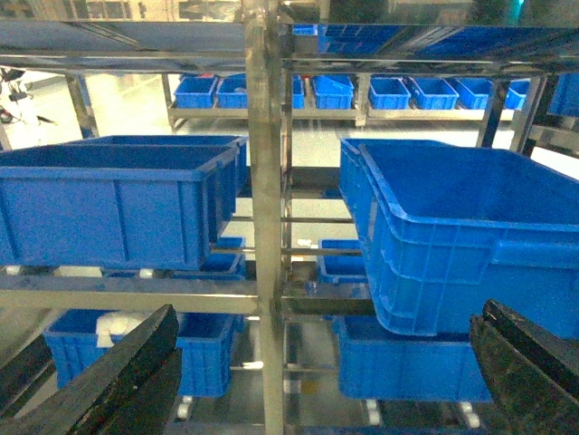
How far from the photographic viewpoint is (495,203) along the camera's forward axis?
2.662ft

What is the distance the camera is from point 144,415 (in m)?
0.082

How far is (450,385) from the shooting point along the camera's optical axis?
33.72 inches

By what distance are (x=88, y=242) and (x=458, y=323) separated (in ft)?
1.913

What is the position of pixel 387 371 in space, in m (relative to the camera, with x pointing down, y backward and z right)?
(0.338, -0.846, 0.209)

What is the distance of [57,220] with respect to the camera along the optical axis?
0.597 m

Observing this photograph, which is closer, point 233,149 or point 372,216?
point 372,216

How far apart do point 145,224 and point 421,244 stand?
0.429m

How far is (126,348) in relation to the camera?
0.256 feet

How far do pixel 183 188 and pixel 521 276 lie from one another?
0.480 metres

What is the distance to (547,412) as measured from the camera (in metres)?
0.077

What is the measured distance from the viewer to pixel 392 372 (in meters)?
0.848

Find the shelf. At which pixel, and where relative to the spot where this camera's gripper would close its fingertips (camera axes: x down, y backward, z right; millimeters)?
(264, 181), offset (-79, -373, -51)

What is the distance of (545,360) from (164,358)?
89 millimetres

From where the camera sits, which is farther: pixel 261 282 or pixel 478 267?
pixel 261 282

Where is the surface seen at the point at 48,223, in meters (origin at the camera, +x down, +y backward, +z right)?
(-0.004, -0.599, -0.411)

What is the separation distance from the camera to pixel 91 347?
2.747ft

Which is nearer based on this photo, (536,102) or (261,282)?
(261,282)
